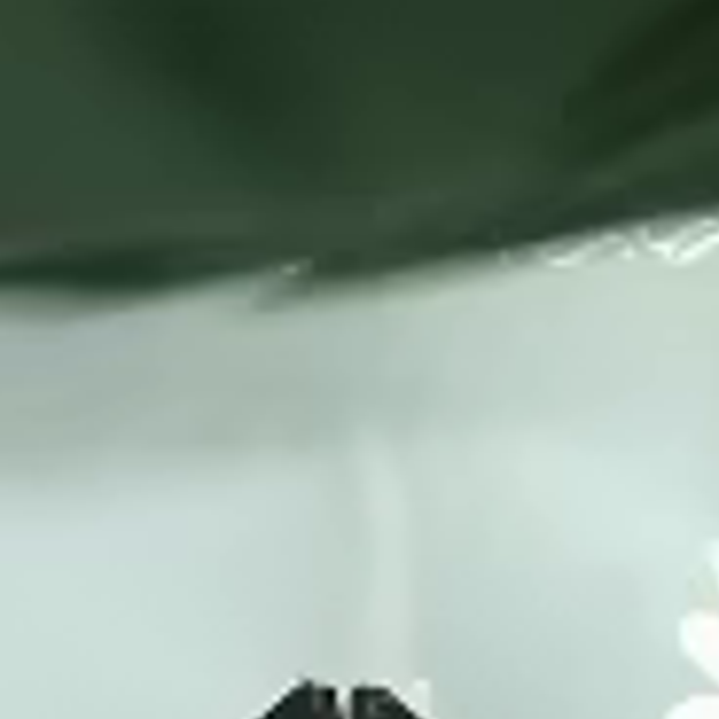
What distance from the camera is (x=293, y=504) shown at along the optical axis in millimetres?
347

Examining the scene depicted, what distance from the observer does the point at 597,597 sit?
393mm

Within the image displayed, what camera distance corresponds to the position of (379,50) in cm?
35.9

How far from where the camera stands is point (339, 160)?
35.4cm

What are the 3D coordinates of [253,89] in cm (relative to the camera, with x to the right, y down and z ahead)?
(-1.9, -4.9, 34.3)

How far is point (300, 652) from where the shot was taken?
0.35m

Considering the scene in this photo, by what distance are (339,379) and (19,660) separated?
8.1 centimetres

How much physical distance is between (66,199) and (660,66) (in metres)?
0.14

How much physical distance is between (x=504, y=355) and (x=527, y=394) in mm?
10

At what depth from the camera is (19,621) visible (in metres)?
0.31

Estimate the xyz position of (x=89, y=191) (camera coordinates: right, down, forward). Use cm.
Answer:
(-4.6, -2.9, 32.3)

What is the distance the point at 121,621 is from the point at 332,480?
0.05m

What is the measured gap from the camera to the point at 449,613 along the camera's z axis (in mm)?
369

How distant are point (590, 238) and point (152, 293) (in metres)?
0.10

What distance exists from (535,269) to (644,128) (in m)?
0.04

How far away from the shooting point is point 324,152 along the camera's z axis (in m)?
0.35

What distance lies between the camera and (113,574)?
325mm

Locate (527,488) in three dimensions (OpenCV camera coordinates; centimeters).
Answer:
(3.4, 2.6, 38.1)
